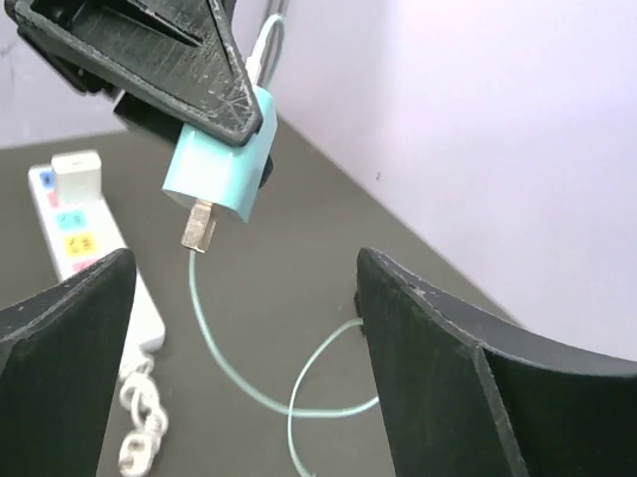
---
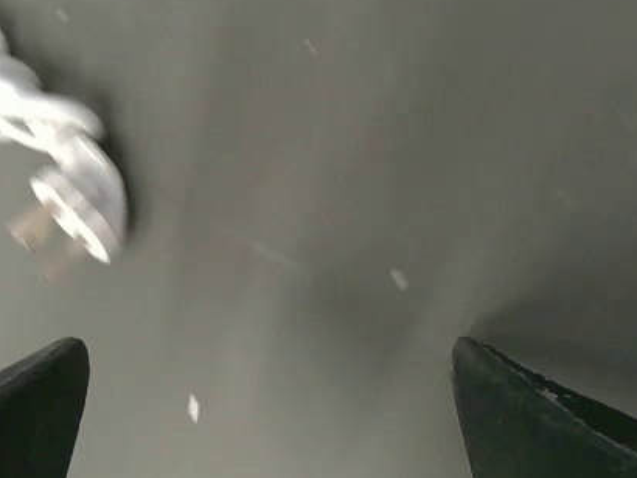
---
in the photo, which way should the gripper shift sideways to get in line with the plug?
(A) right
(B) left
B
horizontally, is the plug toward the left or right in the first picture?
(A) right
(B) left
B
